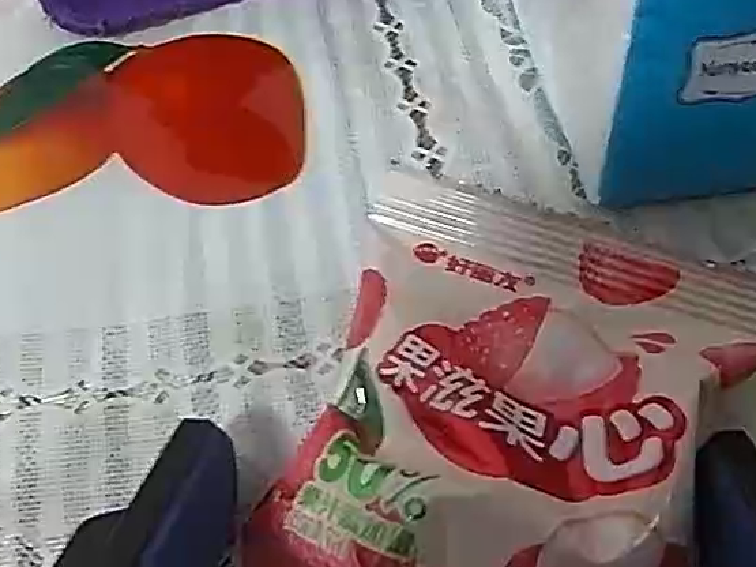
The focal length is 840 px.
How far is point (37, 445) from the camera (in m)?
0.119
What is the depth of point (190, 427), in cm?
10.8
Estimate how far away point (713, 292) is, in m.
0.117
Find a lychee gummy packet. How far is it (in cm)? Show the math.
Pixel: (507, 481)
Opposite edges: (321, 409), (692, 520)
Size in the image = √((692 − 321)² + (520 − 409)²) = 387 px
Physical size ≈ 5.0 cm
Distance from the camera = focal length × physical size ÷ size in the image = 840 × 5.0 ÷ 387 = 10.9 cm
